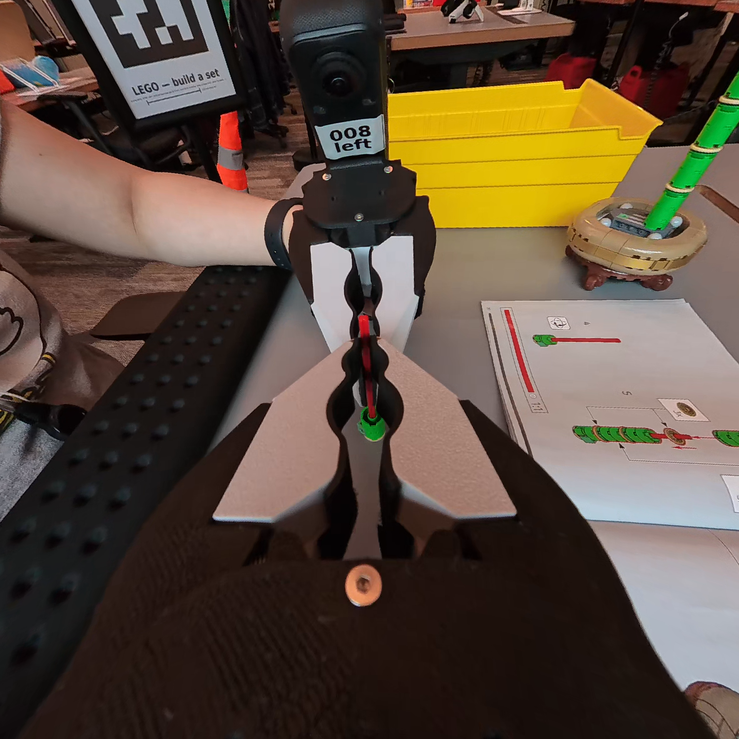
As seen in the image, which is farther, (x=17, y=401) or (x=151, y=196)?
(x=151, y=196)

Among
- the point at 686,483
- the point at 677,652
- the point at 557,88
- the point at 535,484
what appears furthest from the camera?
the point at 557,88

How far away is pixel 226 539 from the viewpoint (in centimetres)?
6.0

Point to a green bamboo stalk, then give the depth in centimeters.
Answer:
[668,208], 24.7 centimeters

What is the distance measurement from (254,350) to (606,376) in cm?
28.7

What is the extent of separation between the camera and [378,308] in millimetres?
172

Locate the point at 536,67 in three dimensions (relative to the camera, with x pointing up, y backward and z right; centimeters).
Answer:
(124.7, -128.1, 69.1)

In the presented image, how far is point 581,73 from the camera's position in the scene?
318.2 cm

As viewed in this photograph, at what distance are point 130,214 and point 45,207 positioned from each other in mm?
63

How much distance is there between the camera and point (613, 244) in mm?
260

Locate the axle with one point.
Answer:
(368, 383)

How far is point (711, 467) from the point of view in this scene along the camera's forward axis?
6.91 inches

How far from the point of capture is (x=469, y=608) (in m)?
0.047

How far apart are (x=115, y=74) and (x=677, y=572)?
0.924 m

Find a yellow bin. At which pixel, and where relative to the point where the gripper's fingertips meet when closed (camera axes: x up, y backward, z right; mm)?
[512,160], offset (204, -169, 150)

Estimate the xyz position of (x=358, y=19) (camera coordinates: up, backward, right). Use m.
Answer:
(0.140, -0.124, -0.004)

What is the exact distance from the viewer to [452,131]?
18.45 inches

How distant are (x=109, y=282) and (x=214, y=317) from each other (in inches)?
75.90

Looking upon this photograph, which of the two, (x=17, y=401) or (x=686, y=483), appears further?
(x=17, y=401)

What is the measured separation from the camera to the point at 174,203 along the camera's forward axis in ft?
1.026
